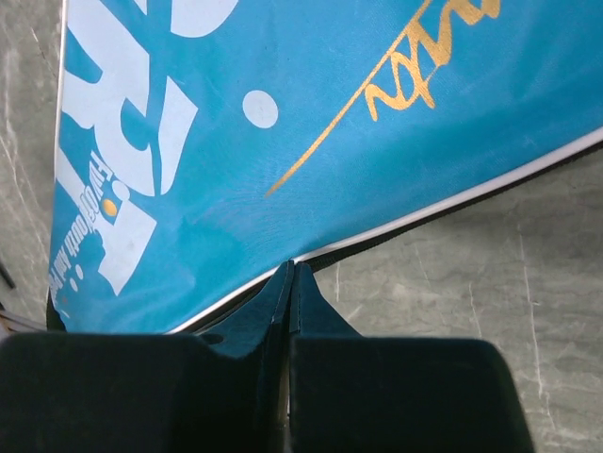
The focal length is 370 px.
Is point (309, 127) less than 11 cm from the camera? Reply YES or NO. NO
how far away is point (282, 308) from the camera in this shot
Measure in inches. 3.8 in
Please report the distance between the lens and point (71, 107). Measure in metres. 0.216 m
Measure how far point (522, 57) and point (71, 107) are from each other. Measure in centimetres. 23.1 cm
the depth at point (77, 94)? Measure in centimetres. 20.9 cm
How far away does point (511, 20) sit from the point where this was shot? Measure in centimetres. 10.4 cm
